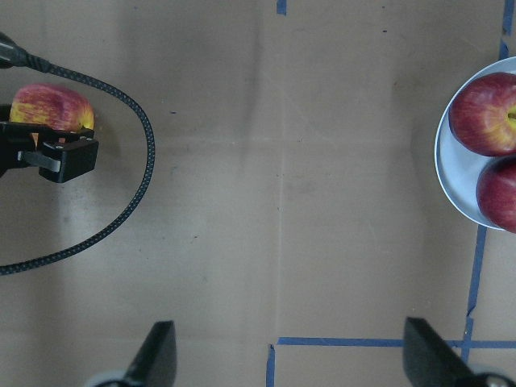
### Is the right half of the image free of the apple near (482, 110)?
no

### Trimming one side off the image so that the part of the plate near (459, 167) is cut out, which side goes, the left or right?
right

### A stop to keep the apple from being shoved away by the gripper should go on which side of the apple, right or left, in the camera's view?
right

